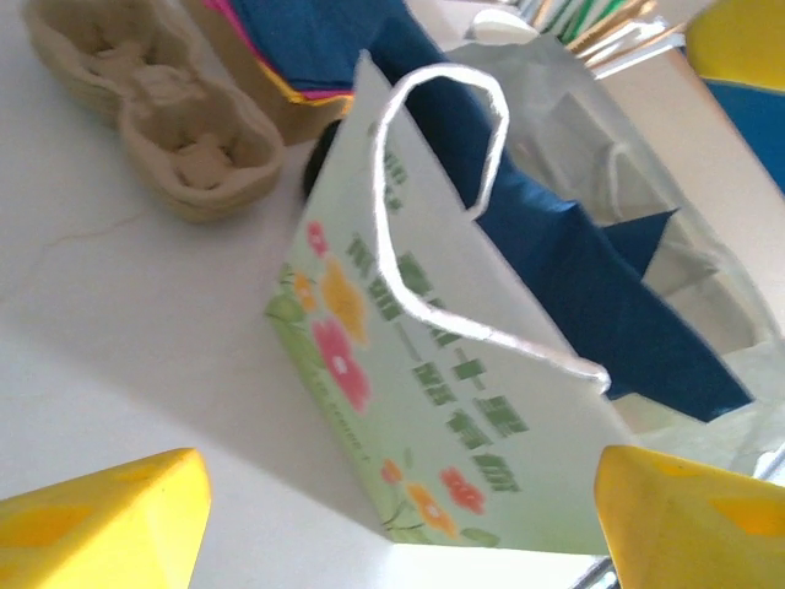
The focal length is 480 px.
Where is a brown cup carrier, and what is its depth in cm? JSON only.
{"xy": [200, 141], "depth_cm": 40.0}
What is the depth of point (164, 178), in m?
0.33
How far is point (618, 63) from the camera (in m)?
0.49
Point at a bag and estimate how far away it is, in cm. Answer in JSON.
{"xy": [472, 426], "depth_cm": 21.0}
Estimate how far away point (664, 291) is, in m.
0.25
